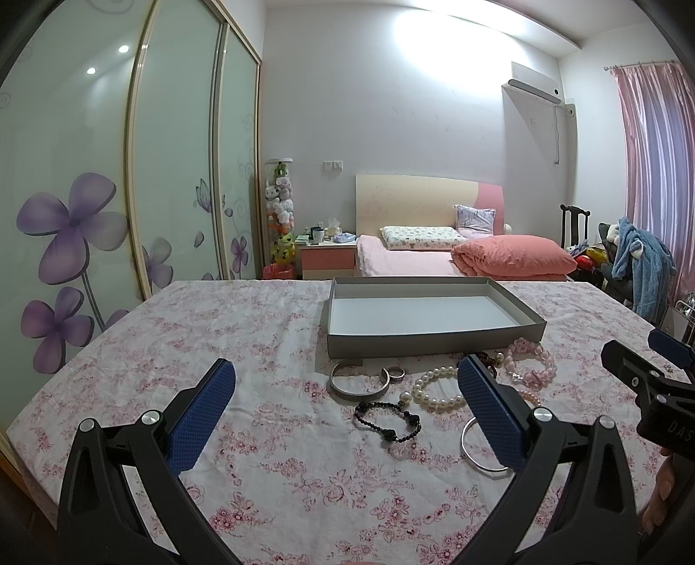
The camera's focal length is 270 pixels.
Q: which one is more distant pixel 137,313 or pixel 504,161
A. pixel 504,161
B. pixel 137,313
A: A.
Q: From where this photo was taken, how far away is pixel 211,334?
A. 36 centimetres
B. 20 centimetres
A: A.
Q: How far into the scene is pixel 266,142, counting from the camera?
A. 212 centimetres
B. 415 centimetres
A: A.
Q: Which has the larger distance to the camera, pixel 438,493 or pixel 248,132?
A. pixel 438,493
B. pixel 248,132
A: B.
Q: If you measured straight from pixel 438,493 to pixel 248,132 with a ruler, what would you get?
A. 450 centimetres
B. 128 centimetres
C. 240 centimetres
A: C.
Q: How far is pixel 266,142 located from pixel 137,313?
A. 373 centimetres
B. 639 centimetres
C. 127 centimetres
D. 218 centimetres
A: D.
